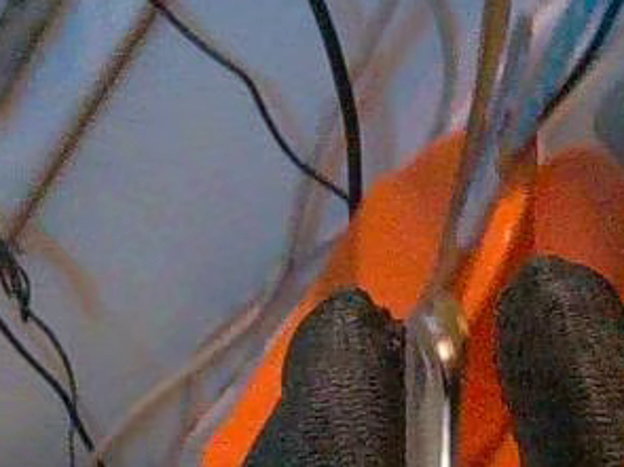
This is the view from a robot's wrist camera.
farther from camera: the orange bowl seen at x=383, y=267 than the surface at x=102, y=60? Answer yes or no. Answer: No.
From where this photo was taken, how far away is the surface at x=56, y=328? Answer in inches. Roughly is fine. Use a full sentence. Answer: In this image, the depth of the surface at x=56, y=328 is roughly 21 in.
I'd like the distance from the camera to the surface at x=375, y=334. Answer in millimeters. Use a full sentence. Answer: The camera sees the surface at x=375, y=334 at a depth of 90 mm.
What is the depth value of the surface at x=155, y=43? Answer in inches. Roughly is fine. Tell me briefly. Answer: The depth of the surface at x=155, y=43 is 18 in.
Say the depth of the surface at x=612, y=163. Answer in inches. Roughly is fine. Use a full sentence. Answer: The distance between the lens and the surface at x=612, y=163 is 13 in.
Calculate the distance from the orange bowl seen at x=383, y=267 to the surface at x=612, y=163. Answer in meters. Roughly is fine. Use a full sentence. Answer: The real-world distance between the orange bowl seen at x=383, y=267 and the surface at x=612, y=163 is approximately 0.11 m.
